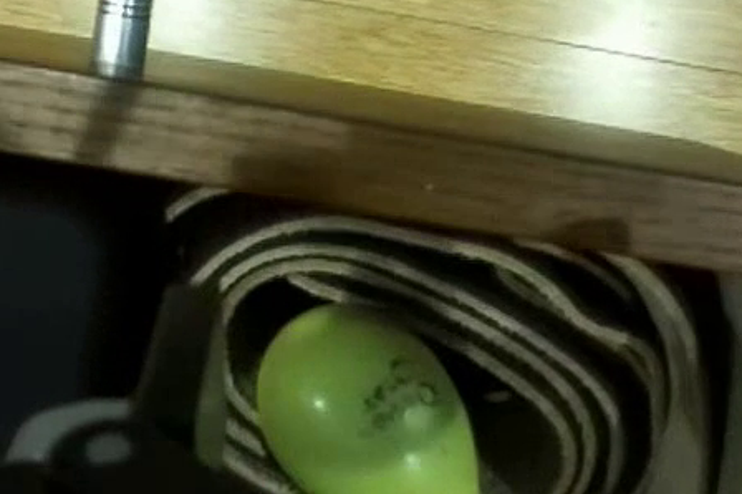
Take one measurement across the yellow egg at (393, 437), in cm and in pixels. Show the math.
Physical size ~ 5.3 cm
Opposite edges: (262, 357), (481, 491)
Size in pixels = sqrt((481 - 262)**2 + (491 - 357)**2) = 257 px
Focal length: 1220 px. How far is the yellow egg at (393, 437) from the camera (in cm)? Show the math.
Distance = focal length * physical size / size in pixels = 1220 * 5.3 / 257 = 25.2 cm
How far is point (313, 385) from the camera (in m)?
0.246
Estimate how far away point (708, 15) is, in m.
1.182
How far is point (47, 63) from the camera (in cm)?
20.4
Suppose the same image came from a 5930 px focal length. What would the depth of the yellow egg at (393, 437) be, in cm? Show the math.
Distance = focal length * physical size / size in pixels = 5930 * 5.3 / 257 = 122.3 cm
